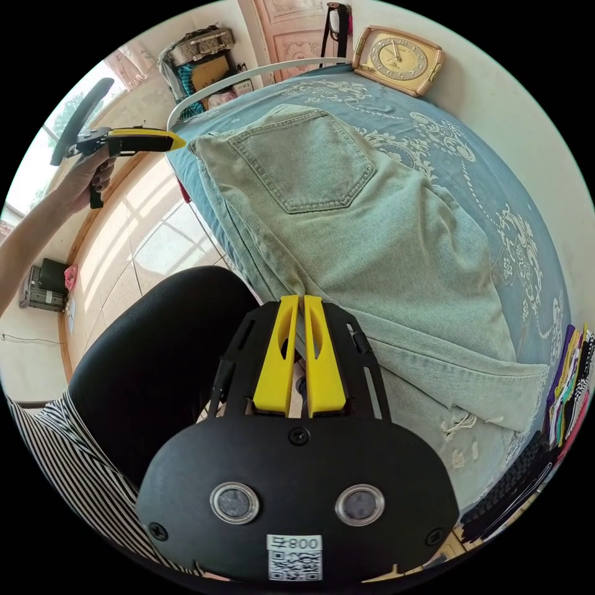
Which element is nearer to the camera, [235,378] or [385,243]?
[235,378]

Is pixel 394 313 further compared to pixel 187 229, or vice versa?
pixel 187 229

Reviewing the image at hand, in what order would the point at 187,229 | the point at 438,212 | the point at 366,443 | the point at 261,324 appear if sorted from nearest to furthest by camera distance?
the point at 366,443
the point at 261,324
the point at 438,212
the point at 187,229

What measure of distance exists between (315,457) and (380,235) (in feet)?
0.66

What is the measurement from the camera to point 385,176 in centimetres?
17.8

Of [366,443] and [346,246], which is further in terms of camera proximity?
[346,246]

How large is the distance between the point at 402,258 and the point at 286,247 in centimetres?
13.3

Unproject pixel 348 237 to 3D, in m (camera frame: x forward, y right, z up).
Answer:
(0.186, 0.061, 0.075)

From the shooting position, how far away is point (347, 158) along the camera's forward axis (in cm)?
19.2

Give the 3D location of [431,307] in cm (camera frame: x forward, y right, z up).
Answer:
(17.3, 16.5, -0.6)

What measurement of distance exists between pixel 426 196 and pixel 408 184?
0.03 meters

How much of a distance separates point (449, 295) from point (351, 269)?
0.14m

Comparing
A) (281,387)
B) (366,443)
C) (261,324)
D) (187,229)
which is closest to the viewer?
(366,443)

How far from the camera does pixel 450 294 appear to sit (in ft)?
0.56

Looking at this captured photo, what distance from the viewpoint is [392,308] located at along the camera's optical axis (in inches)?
6.96

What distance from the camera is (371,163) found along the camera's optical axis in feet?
0.61

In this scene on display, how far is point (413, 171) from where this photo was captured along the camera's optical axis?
0.558ft

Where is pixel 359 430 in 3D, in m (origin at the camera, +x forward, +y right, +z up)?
(0.045, 0.021, -0.041)

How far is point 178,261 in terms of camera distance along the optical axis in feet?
2.97

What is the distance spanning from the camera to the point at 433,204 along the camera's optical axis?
0.15 m

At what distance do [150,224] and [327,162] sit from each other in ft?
4.74

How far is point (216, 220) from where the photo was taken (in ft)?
0.77
